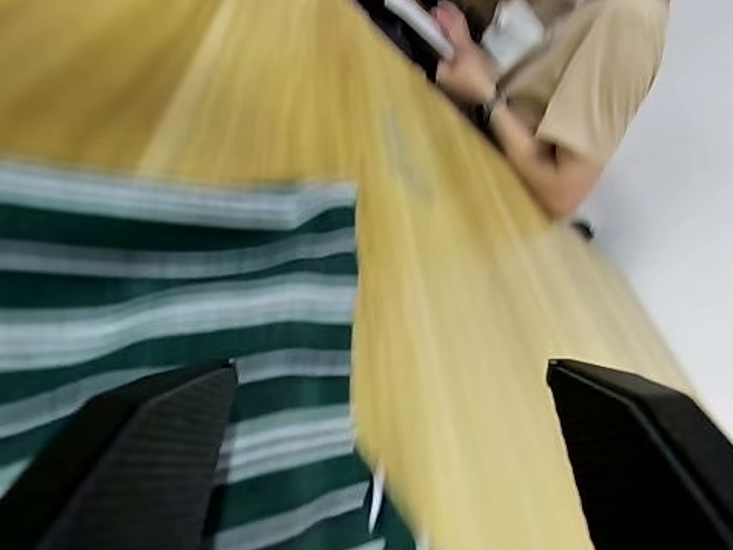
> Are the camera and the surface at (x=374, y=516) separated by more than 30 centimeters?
no
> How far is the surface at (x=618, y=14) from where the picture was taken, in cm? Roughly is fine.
80
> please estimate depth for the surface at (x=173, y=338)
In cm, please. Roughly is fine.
14
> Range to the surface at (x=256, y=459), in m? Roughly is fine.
0.13
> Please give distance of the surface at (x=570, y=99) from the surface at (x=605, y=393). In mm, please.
850
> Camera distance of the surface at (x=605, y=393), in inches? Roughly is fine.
3
